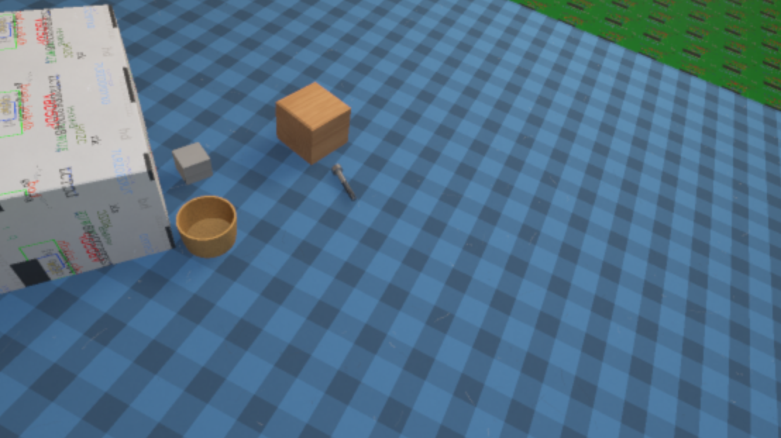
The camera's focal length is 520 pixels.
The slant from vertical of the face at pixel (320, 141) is 0 degrees.
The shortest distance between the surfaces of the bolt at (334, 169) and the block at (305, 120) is 16 mm.
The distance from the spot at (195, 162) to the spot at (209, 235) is 61 mm.
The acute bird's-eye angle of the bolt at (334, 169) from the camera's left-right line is 63 degrees.
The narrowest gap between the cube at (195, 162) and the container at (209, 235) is 36 mm.
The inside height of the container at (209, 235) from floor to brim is 24 mm.
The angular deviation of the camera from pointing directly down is 38 degrees.
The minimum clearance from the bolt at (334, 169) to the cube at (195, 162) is 94 mm.
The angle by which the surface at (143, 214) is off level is 90 degrees.
